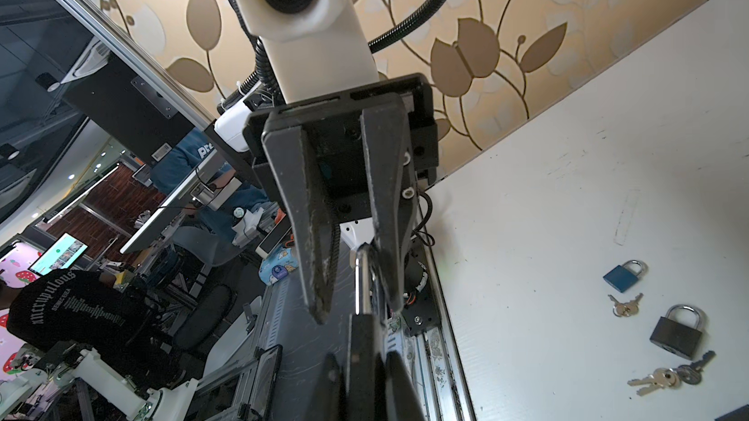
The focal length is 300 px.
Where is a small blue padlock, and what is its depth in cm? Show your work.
Position in the image: (622, 278)
Opposite edges: (611, 285), (642, 262)
Size in pixels = √((642 − 611)² + (285 − 262)²) = 39 px
True size ≈ 4.7 cm
Distance from the camera = focal length × true size / size in pixels = 300 × 4.7 / 39 = 36.2 cm
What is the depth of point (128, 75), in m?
0.77
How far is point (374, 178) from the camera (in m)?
0.13
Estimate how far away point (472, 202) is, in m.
0.64
